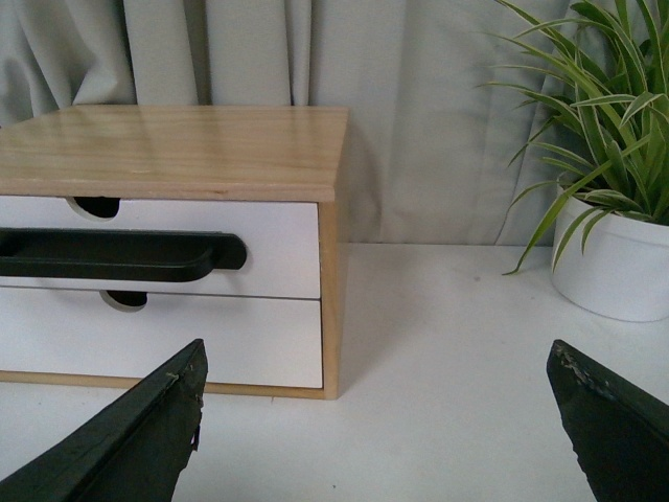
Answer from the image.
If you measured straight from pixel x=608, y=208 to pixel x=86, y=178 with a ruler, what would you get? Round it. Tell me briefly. The Euclidean distance from pixel x=608, y=208 to pixel x=86, y=178 measures 19 inches.
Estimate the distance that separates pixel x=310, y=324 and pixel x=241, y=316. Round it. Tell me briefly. distance from pixel x=310, y=324 to pixel x=241, y=316 is roughly 2 inches
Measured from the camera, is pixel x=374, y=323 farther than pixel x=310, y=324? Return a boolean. True
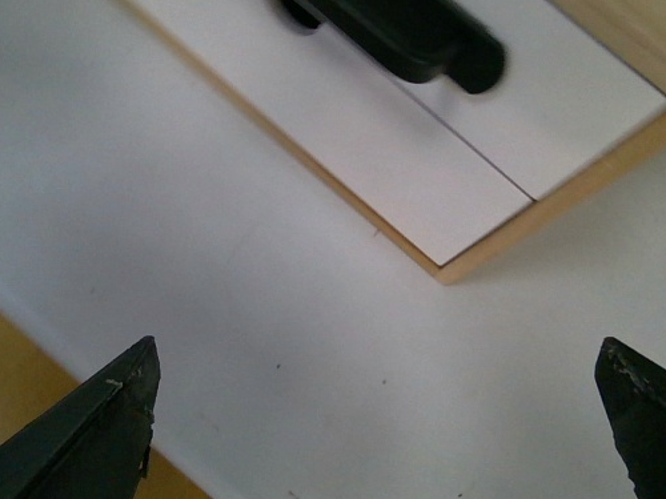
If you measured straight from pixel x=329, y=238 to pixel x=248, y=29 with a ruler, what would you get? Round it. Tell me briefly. The Euclidean distance from pixel x=329, y=238 to pixel x=248, y=29 measures 6 inches.
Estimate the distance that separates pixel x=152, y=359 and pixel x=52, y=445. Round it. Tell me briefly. distance from pixel x=152, y=359 to pixel x=52, y=445 is roughly 1 inch
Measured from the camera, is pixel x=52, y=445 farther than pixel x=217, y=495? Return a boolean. False
